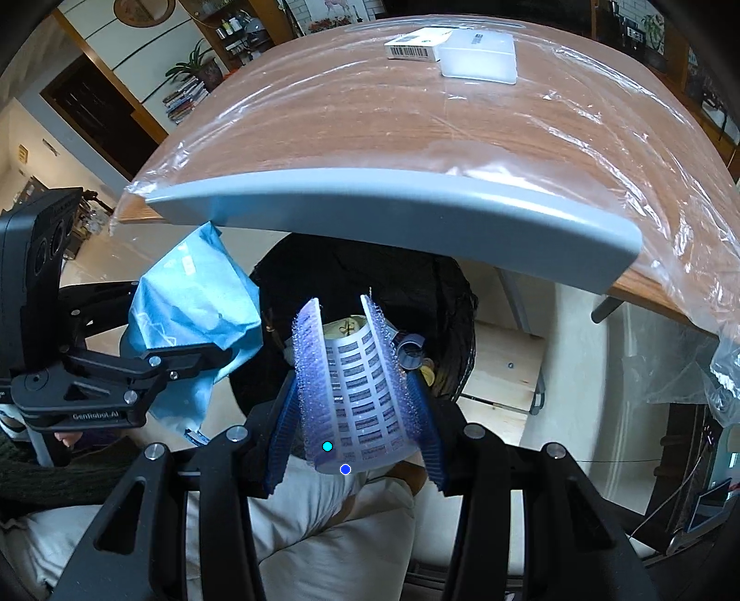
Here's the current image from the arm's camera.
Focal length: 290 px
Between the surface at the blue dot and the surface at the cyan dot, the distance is 1.1 centimeters.
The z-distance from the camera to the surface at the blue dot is 8.6 centimeters.
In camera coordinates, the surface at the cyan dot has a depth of 8.4 centimeters.
